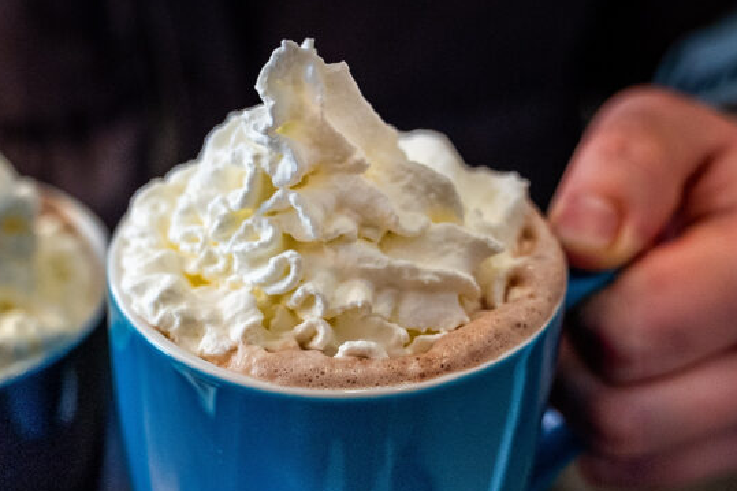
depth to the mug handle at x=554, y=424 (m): 0.278
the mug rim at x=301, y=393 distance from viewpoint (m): 0.210
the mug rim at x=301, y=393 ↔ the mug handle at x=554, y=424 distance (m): 0.097
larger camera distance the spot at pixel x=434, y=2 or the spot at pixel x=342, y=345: spot at pixel x=434, y=2
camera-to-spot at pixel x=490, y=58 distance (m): 0.411
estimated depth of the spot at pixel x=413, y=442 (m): 0.217
